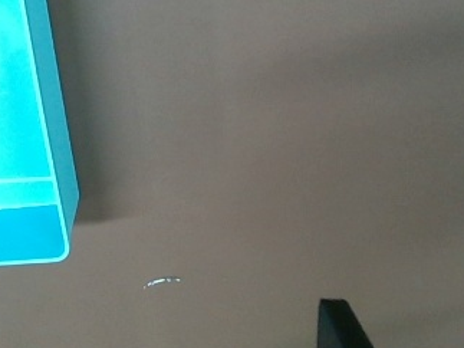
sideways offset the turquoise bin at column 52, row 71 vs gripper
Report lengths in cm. left: 12.0 cm
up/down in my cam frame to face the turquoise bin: up
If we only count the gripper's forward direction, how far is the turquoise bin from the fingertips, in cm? about 37.1 cm
